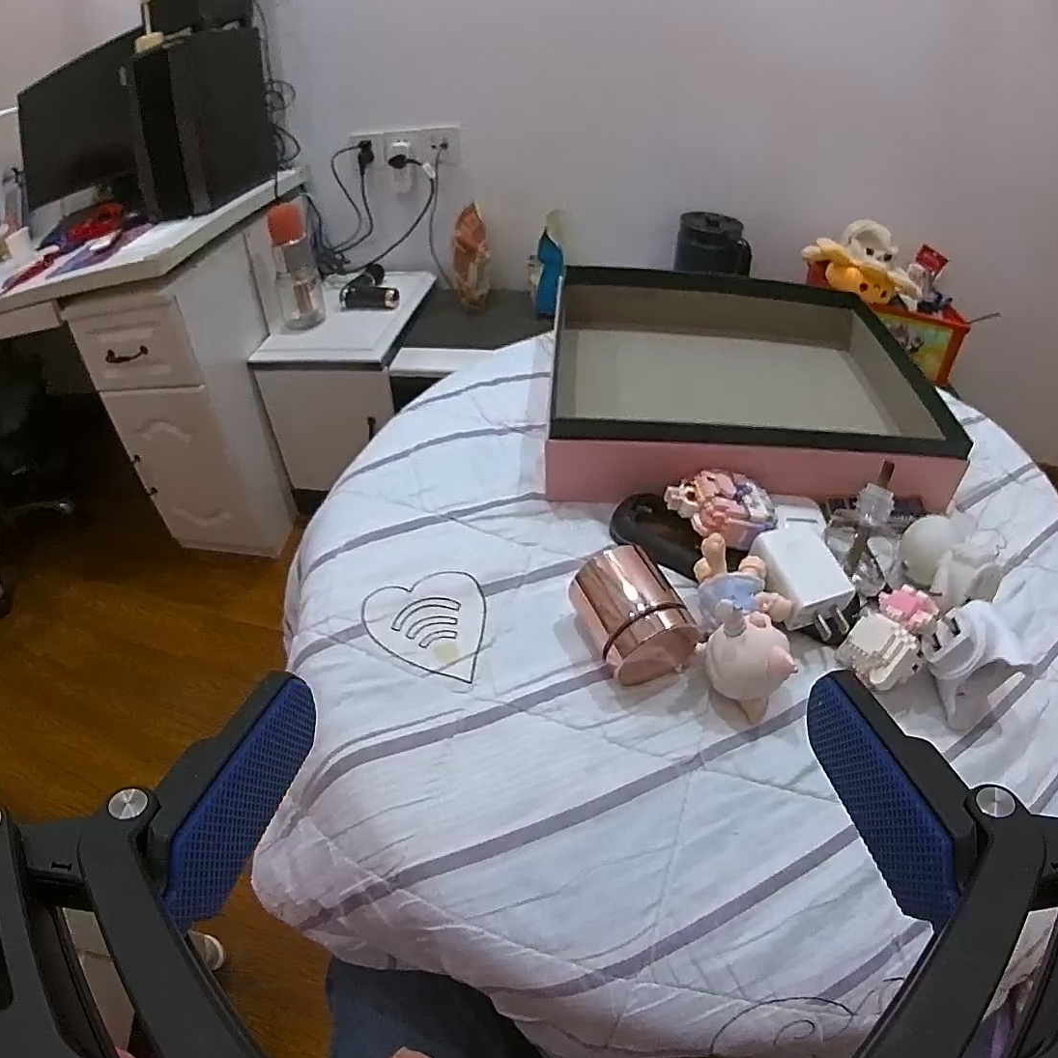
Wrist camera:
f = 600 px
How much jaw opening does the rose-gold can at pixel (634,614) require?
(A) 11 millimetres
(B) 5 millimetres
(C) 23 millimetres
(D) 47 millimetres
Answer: D
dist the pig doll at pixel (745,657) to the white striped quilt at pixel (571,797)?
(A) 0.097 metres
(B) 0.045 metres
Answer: A
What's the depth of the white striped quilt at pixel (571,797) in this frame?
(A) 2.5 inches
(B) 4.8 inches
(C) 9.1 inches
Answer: C
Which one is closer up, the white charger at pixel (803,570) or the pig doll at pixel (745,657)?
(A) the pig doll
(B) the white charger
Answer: A
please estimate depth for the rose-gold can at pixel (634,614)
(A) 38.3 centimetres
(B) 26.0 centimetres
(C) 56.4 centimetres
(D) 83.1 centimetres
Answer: B
